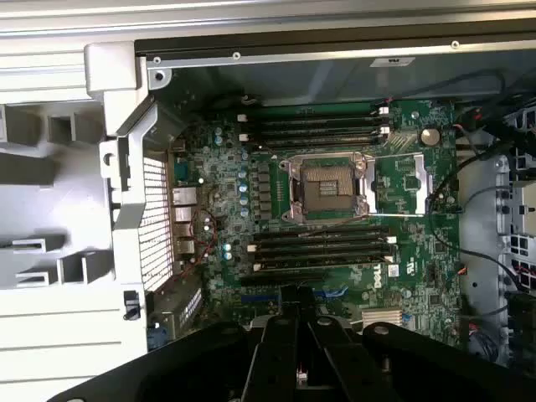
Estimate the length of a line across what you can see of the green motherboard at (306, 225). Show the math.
Real size: about 25.8 cm
Edge pixels: (191, 229), (428, 222)
Size in pixels = sqrt((428 - 191)^2 + (229 - 222)^2) = 237 px
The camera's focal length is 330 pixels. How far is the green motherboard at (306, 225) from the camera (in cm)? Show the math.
Distance = focal length * real size / size in pixels = 330 * 25.8 / 237 = 35.9 cm
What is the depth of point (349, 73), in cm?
26.8
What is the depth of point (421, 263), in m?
0.362
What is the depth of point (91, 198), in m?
0.369
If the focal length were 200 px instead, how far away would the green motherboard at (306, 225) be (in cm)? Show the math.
Distance = focal length * real size / size in pixels = 200 * 25.8 / 237 = 21.8 cm
